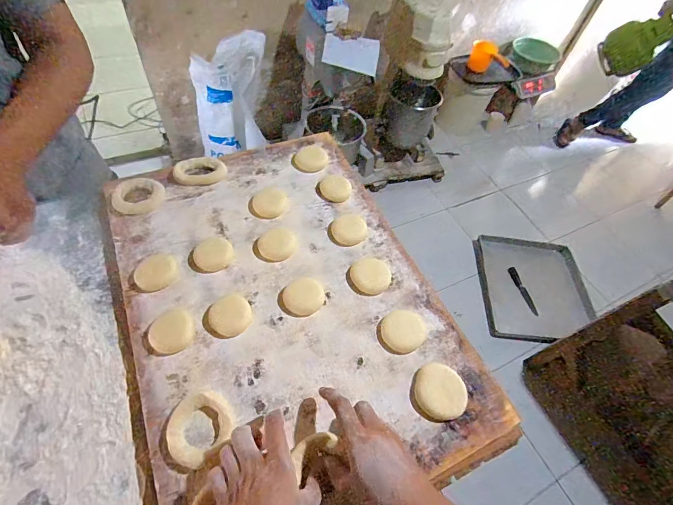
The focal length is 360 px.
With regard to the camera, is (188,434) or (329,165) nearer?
(188,434)

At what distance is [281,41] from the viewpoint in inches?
65.94

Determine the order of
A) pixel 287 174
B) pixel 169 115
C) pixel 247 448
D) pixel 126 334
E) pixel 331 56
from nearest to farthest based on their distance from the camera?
pixel 247 448 → pixel 126 334 → pixel 287 174 → pixel 331 56 → pixel 169 115

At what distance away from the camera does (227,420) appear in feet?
1.385

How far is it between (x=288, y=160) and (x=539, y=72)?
2.159 meters

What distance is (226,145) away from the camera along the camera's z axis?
61.87 inches

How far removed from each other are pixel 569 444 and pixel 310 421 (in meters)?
1.453

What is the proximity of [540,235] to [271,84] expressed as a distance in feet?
5.082

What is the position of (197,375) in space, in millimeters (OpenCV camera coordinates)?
(-179, 158, 462)

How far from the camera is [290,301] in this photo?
20.70 inches

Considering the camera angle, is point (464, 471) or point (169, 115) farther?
point (169, 115)

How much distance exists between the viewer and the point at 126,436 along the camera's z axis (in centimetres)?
43.5

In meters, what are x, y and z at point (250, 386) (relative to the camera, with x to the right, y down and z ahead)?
(-0.110, 0.172, 0.458)

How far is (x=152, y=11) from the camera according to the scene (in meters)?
1.412

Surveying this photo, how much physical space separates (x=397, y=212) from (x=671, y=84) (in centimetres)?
138.0

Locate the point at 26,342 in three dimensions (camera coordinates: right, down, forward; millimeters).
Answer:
(-411, 120, 477)

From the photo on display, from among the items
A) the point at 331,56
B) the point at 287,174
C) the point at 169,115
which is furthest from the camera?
the point at 169,115

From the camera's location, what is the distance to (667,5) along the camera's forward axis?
170.7 centimetres

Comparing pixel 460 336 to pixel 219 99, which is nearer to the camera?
pixel 460 336

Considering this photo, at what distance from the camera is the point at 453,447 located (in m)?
0.441

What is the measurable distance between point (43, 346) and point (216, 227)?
10.97 inches

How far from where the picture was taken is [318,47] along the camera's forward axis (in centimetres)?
141.1

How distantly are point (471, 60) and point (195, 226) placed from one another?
197.3cm
